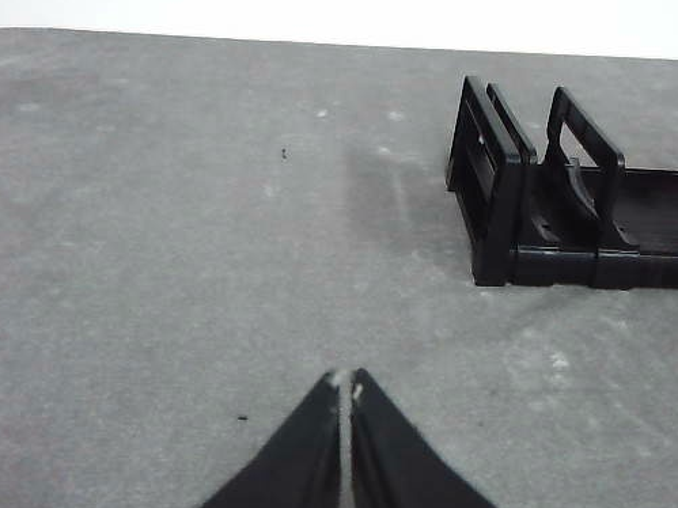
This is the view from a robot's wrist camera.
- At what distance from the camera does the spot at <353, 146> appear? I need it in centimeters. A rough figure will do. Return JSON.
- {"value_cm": 48}
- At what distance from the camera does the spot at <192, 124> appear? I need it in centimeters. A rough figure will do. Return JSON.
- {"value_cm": 50}
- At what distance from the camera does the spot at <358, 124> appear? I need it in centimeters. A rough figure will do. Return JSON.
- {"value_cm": 52}
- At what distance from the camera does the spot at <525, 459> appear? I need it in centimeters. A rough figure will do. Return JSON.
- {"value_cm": 25}
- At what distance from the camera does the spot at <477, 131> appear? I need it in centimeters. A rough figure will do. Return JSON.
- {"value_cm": 37}
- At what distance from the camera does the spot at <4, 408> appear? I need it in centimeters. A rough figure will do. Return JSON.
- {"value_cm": 26}
